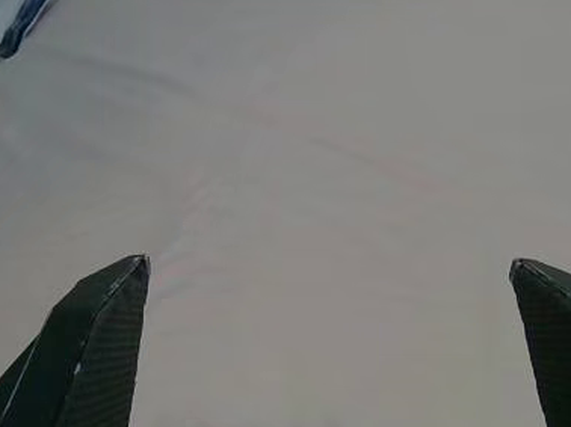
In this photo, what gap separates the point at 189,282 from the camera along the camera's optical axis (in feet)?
1.603

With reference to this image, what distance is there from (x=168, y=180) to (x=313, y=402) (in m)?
0.266

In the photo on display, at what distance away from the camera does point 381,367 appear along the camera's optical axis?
1.361 ft

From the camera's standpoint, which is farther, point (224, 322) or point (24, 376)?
point (224, 322)

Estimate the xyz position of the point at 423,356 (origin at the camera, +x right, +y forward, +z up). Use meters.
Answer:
(0.093, 0.417, -0.096)

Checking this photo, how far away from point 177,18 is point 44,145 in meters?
0.251

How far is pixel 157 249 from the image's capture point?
0.519 metres

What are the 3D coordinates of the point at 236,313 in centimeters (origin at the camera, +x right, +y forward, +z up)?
(-3.7, 46.2, -7.4)

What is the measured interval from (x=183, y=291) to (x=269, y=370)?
4.01 inches

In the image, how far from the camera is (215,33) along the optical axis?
2.496ft

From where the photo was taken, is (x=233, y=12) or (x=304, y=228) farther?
(x=233, y=12)

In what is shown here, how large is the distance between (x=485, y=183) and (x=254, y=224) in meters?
0.199

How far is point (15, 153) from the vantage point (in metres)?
0.674

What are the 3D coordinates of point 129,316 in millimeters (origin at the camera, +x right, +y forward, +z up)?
(-25, 99, -16)

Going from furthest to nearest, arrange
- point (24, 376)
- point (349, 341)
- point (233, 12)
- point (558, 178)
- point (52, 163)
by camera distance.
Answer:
point (233, 12)
point (52, 163)
point (558, 178)
point (349, 341)
point (24, 376)

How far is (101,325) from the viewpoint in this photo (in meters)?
0.086

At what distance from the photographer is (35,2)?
2.827ft

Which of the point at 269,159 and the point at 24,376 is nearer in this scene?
the point at 24,376

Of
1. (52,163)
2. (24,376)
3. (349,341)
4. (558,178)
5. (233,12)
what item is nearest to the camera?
(24,376)

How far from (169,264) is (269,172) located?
0.415ft

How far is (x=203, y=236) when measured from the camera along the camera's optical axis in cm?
52.1

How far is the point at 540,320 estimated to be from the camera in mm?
103

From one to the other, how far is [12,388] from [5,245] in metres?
0.542
